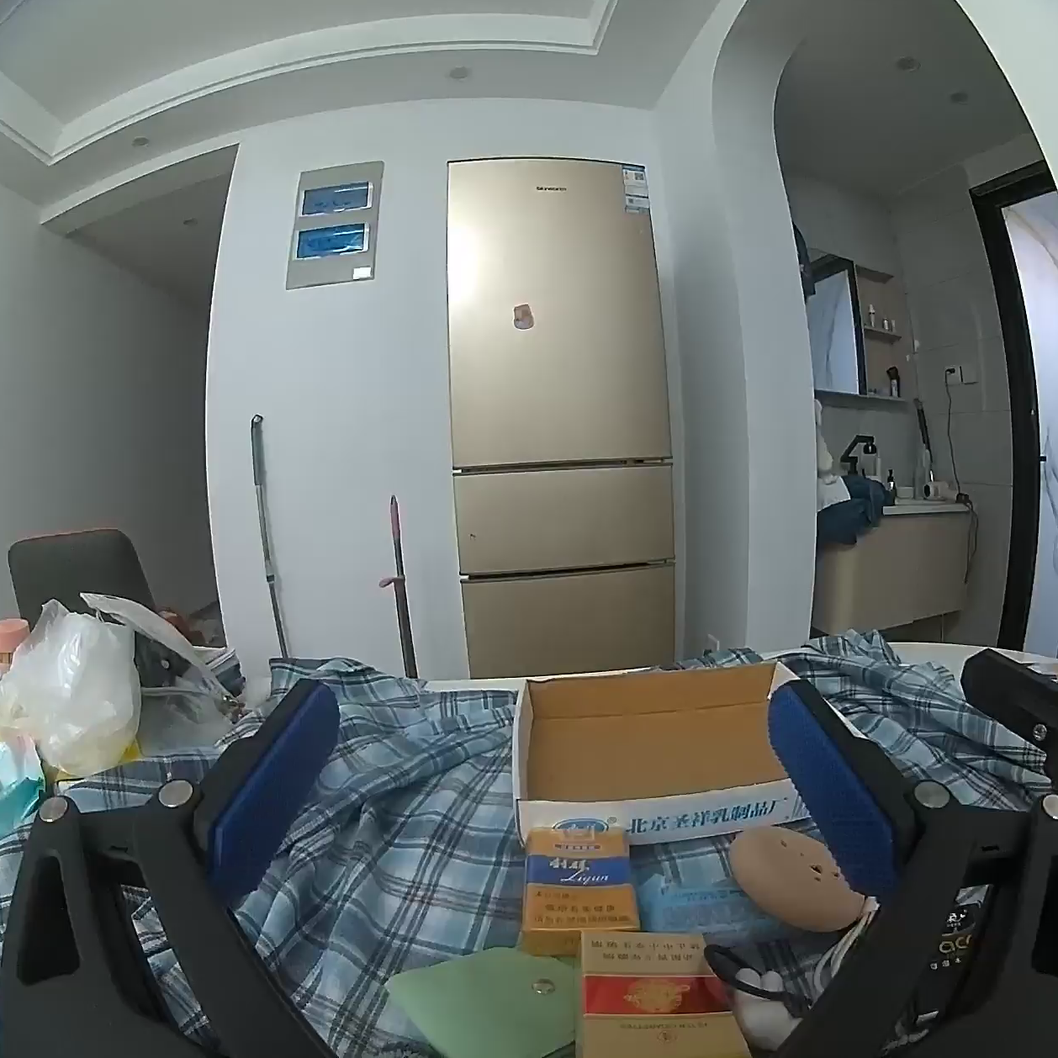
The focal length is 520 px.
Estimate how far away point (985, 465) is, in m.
1.541
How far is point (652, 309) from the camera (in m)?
1.180
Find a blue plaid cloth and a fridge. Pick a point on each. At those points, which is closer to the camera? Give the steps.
Blue plaid cloth: pixel (398, 866), depth ~ 25.1 cm
Fridge: pixel (562, 441), depth ~ 118.9 cm
Comparison: 25.1 < 118.9
Answer: blue plaid cloth
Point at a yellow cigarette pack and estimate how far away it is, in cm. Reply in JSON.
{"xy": [580, 889], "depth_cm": 20.9}
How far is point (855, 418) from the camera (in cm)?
183.5
